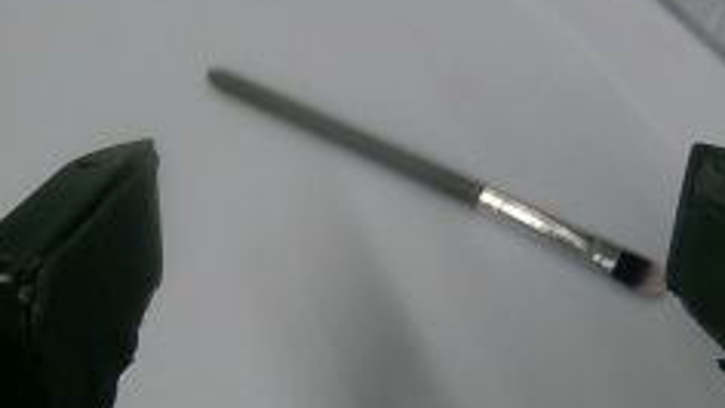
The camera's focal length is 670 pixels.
0.1 meters — is the surface at (274,311) closer than that to the camera? No.
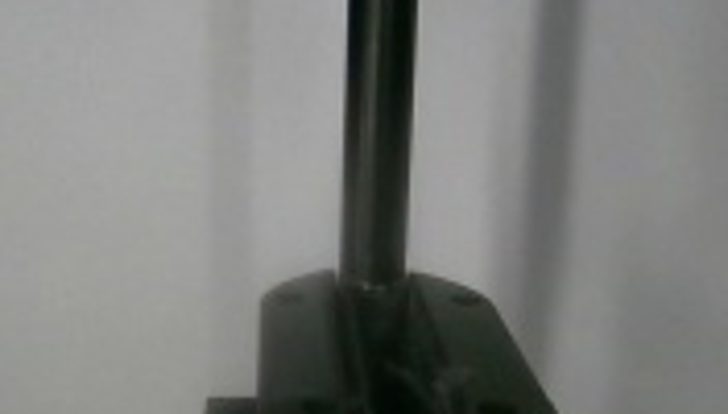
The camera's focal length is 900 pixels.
0.4 meters — is the surface at (419,242) closer than that to the camera? Yes.
